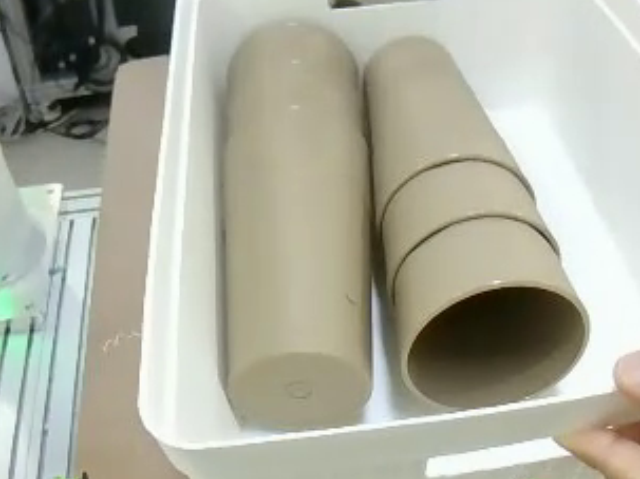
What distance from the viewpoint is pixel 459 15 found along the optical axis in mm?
500

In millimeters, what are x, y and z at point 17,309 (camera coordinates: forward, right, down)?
(824, -342, 78)

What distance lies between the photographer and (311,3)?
491mm

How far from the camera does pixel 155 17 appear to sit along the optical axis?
8.581 ft

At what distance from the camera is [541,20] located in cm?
49.8

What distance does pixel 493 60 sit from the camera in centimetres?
51.6

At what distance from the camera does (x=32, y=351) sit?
31.27 inches

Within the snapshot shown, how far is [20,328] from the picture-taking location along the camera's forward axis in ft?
2.680

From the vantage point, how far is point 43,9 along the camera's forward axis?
2.408 m

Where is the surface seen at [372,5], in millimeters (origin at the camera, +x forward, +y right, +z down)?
(496, 37, -156)

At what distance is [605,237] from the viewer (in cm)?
42.9
